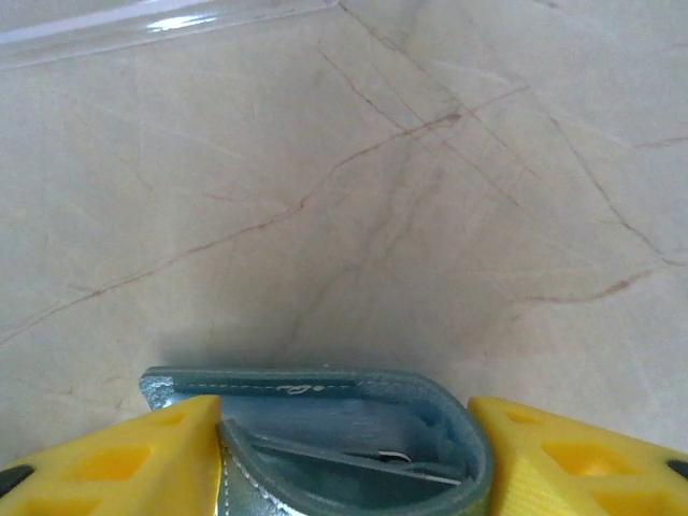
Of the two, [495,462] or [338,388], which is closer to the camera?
[495,462]

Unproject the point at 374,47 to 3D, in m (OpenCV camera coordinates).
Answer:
(0.007, -0.039, 0.078)

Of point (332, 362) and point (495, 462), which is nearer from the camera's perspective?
point (495, 462)

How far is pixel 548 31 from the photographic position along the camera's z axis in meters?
0.074

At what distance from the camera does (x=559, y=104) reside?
0.079m

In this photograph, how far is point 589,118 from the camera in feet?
0.262

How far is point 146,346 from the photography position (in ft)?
0.374

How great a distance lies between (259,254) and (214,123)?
30 millimetres

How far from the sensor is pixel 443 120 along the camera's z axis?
0.271 ft

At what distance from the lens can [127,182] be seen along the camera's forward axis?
0.094m

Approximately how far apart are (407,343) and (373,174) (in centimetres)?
4.3

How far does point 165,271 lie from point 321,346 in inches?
1.70

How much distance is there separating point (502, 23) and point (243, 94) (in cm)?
5.0

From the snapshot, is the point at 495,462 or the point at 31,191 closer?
the point at 495,462

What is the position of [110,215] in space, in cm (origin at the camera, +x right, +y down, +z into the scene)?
(-5.4, -1.0, 9.8)

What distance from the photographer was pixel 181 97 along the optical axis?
85mm

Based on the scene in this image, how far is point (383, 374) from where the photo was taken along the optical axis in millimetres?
99

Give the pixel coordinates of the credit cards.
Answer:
(355, 456)
